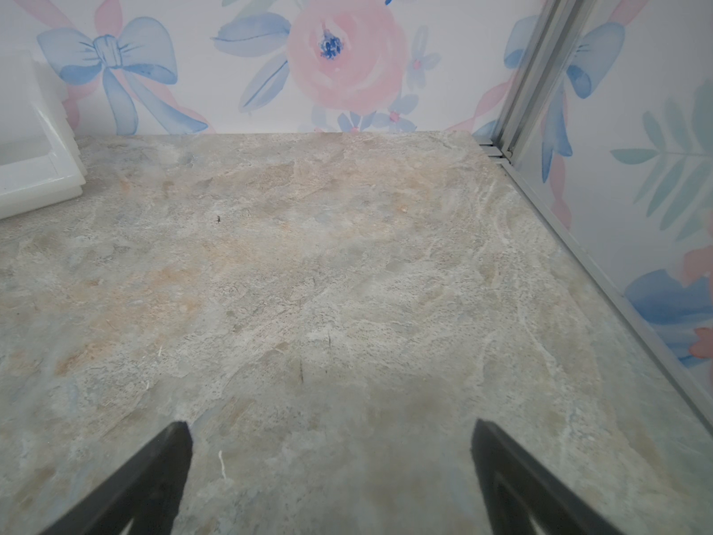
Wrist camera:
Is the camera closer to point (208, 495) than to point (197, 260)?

yes

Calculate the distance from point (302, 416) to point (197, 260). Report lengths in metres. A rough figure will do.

0.15

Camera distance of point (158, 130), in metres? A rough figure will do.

0.37

